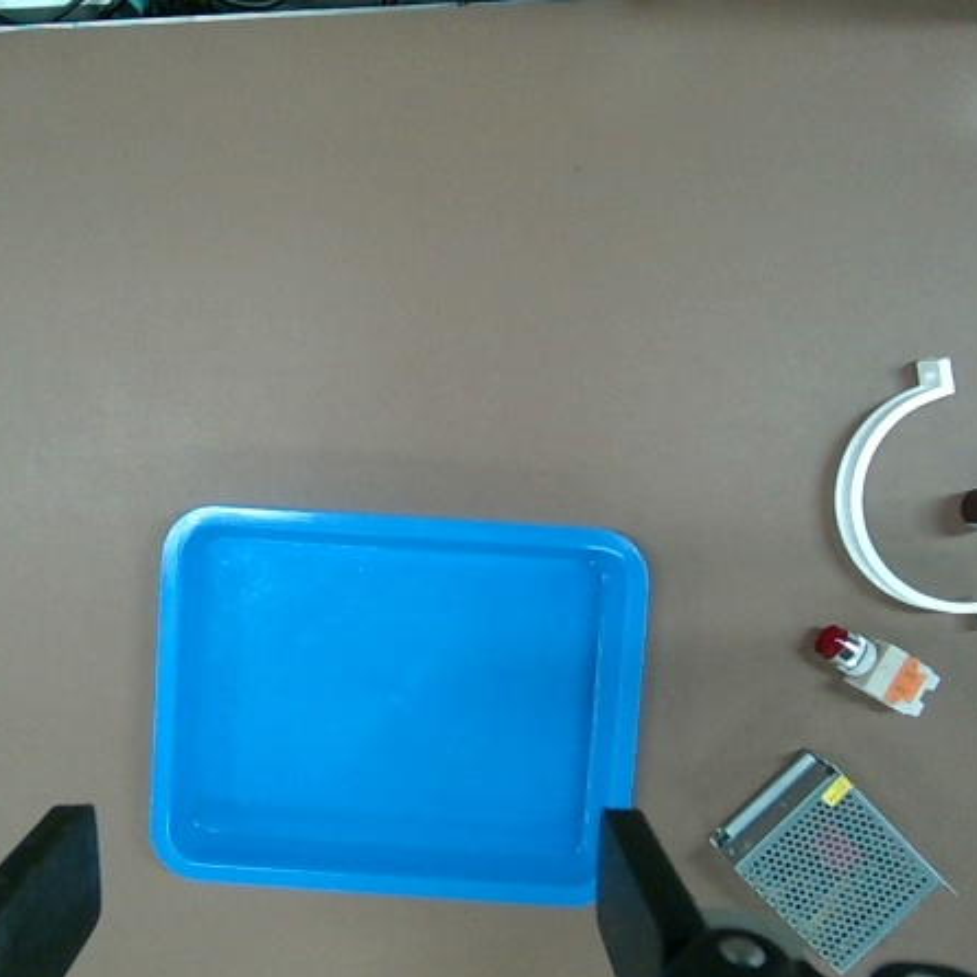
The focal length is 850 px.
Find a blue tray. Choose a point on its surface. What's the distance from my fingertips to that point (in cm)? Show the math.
Where the fingertips would meet: at (348, 856), depth ≈ 16.4 cm
Blue tray: at (397, 699), depth ≈ 61.2 cm
Forward = object depth - fingertip depth = 61.2 - 16.4 = 44.8 cm
Right of the fingertips ≈ 0.8 cm
Down from the fingertips ≈ 5.6 cm
Distance = sqrt(forward^2 + right^2 + down^2) = sqrt(44.8^2 + 0.8^2 + 5.6^2) = 45.2 cm
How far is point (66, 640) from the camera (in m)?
0.613
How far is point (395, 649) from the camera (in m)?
0.610
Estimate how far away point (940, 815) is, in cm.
61.5
